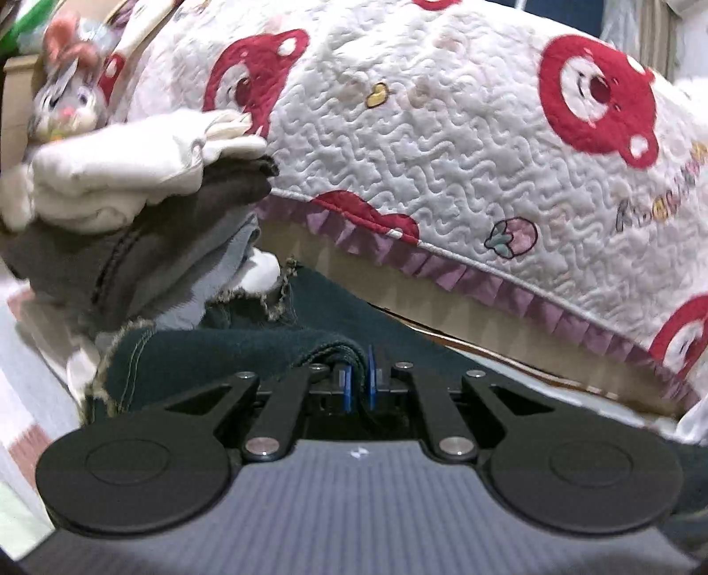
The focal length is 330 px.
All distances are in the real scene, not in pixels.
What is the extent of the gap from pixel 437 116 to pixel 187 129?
33.1cm

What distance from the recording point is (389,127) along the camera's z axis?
0.448 meters

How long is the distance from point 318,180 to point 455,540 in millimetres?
507

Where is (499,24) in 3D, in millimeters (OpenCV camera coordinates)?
(222, -390, 367)

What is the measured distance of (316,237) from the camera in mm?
543

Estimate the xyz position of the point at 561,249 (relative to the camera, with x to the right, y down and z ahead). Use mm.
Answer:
(305, -40, 426)

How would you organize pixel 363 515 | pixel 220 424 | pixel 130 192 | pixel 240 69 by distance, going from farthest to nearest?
pixel 240 69 > pixel 130 192 > pixel 220 424 > pixel 363 515

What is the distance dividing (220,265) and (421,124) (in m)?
0.331

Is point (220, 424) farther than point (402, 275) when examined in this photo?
No

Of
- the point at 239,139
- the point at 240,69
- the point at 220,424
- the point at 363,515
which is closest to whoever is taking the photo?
the point at 363,515

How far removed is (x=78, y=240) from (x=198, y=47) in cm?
50.4

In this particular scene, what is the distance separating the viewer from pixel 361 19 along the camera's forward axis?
41.5 centimetres

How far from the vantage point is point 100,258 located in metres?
0.217

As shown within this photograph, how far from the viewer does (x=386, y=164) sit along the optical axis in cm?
46.5

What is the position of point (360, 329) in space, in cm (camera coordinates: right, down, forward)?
(0.6, 7.6, 47.2)

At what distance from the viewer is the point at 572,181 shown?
391 millimetres

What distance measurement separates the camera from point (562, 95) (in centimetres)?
36.2

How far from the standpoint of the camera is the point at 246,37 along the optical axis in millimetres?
464

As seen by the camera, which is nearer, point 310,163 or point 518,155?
point 518,155

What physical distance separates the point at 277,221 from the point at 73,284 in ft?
1.212

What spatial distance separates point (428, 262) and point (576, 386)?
1.194 feet

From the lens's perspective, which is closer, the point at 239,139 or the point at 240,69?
the point at 239,139

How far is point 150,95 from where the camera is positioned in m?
0.507
